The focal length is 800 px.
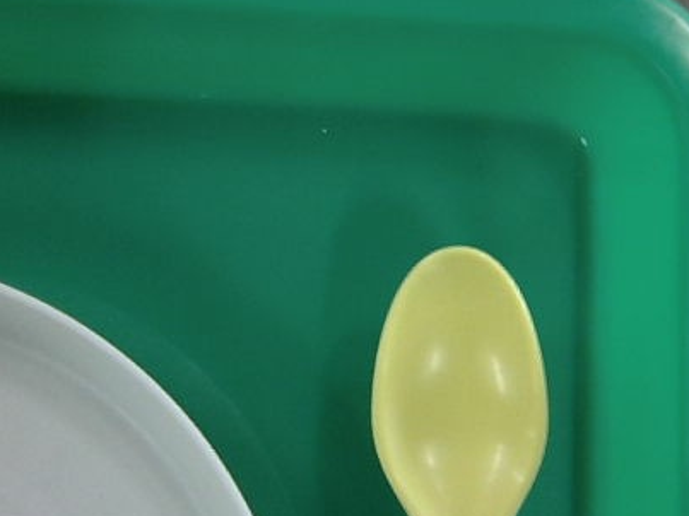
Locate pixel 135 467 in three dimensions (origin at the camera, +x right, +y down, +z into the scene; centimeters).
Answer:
(-4.1, 4.2, 16.4)

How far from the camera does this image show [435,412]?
150 mm

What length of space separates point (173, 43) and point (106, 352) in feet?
0.203

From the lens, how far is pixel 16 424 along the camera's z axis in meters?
0.168

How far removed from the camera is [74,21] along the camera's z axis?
0.156m

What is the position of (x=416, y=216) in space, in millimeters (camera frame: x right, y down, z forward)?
(16, -9, 175)

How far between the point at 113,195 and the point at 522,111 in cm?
9.1

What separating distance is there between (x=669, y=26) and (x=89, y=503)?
14.7 centimetres

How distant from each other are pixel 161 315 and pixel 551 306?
85 mm

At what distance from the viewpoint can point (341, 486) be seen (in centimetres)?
17.0

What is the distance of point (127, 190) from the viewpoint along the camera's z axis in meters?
0.178

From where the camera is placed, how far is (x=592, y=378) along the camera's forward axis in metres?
0.168

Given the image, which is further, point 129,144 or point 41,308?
point 129,144

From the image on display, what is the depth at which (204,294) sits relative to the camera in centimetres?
17.5

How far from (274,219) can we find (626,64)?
0.080m

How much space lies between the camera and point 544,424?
0.150 meters

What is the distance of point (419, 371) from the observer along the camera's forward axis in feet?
0.500

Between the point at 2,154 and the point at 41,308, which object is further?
the point at 2,154

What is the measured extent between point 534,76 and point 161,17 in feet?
0.245

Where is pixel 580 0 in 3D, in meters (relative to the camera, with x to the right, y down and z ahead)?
(0.045, -0.049, 0.147)
